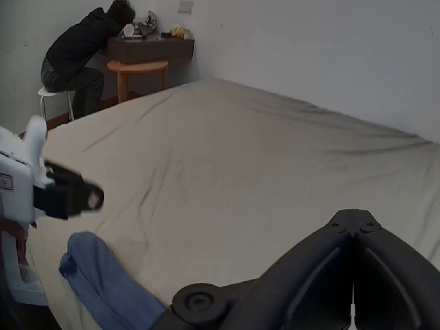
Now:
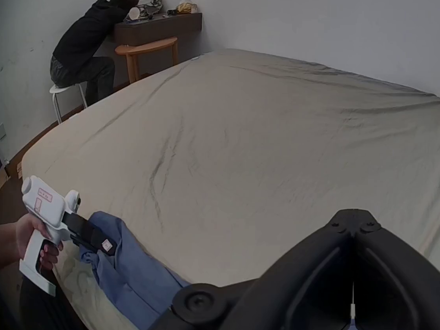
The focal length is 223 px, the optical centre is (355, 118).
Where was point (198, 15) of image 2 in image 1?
[190, 42]
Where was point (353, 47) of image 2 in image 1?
[340, 87]
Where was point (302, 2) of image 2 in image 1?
[293, 40]
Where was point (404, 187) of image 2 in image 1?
[389, 228]
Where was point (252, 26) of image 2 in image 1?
[242, 59]
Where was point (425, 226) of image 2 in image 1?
hidden
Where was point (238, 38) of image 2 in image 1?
[228, 70]
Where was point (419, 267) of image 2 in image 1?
on the gripper
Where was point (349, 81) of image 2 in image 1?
[335, 121]
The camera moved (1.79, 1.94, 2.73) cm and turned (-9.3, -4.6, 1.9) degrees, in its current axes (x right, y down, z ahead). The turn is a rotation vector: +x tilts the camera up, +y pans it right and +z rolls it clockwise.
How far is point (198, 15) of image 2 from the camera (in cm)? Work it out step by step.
In image 1: (190, 42)
Lens distortion: too large to triangulate
Estimated depth ≈ 127.7 cm
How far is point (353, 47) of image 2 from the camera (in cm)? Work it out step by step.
In image 1: (340, 87)
Lens distortion: small
With the camera's turn undone = (340, 87) rotated by (9.3, 4.6, -1.9) degrees = (356, 49)
Parallax in x = 356 - 353 = 3 px, too small to triangulate
Estimated depth ≈ 127.7 cm
